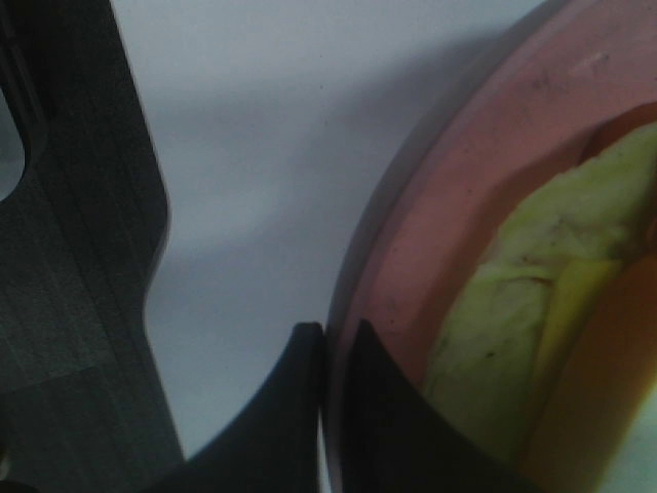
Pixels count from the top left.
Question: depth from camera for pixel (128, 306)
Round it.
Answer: approximately 106 cm

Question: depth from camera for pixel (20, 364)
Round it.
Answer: approximately 105 cm

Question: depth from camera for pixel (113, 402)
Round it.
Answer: approximately 114 cm

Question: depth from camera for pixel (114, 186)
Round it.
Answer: approximately 95 cm

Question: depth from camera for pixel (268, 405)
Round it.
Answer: approximately 8 cm

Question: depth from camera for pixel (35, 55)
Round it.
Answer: approximately 84 cm

